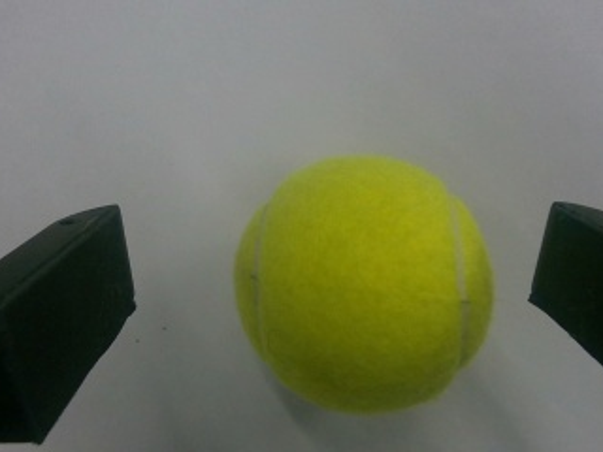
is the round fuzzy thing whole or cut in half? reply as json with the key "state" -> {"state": "whole"}
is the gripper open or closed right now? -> it's open
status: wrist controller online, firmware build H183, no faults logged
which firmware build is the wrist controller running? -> it's running firmware build H183.
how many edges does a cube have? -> a cube has 12 edges.
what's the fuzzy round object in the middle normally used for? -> playing tennis
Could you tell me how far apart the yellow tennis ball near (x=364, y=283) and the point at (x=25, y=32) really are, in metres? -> 0.176
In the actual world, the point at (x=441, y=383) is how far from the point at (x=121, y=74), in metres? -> 0.157
